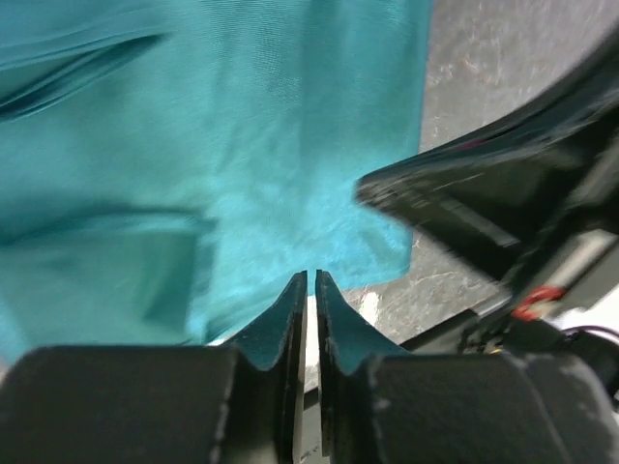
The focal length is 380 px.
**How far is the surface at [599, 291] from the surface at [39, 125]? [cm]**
21.7

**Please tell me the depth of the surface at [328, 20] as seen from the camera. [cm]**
18.4

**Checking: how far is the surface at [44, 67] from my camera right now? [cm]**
13.2

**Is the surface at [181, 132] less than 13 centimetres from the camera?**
No.

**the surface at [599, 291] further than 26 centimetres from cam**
No.

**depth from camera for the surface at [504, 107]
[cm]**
29.6

